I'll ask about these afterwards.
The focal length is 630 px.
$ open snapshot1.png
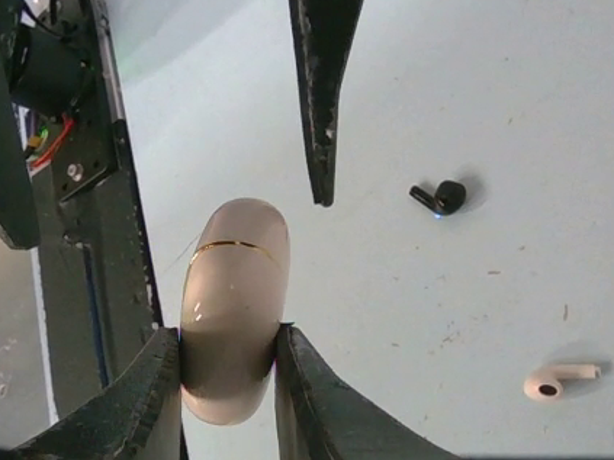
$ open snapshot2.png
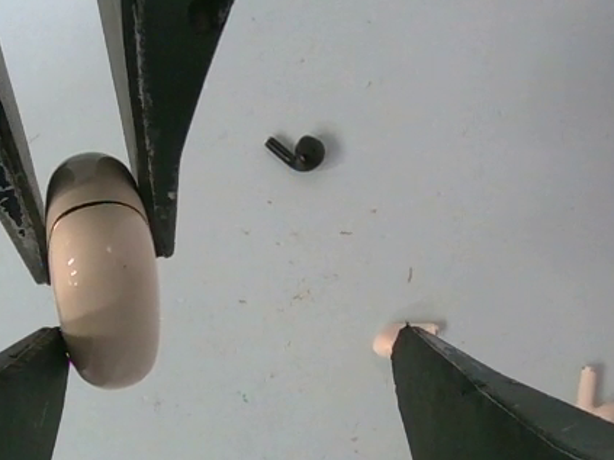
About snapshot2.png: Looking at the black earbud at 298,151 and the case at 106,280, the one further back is the black earbud.
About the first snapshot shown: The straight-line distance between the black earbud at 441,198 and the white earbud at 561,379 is 102 millimetres.
